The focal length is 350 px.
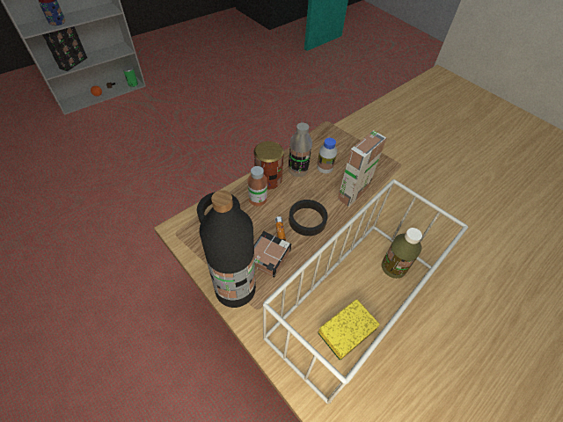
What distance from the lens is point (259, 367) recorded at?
2.241ft

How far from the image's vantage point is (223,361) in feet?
4.538

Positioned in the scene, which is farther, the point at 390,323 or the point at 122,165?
the point at 122,165

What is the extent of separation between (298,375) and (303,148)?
1.698 ft

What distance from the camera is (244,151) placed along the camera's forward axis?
208.8 cm

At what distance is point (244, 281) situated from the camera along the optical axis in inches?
26.13

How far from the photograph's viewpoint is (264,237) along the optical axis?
81.3cm

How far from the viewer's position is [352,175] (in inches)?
32.81

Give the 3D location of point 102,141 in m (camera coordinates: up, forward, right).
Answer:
(0.407, 2.089, -1.056)

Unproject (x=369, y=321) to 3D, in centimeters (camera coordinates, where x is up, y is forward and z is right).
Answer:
(-22.0, 70.6, 17.4)

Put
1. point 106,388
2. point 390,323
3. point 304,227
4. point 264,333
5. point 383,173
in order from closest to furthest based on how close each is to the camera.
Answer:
point 390,323 → point 264,333 → point 304,227 → point 383,173 → point 106,388

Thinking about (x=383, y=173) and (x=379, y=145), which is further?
(x=383, y=173)

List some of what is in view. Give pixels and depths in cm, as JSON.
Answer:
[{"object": "sponge", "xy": [347, 329], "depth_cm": 69.4}, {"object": "bottle", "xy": [257, 186], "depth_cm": 84.5}, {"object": "can", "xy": [270, 162], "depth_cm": 85.3}, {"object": "box", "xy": [270, 253], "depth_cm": 78.8}]

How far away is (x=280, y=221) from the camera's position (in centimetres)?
85.5

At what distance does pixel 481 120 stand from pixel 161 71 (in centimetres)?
217.6

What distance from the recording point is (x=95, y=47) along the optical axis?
221.4 cm

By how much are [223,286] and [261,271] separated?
0.480 feet

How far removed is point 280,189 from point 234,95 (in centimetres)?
167.2
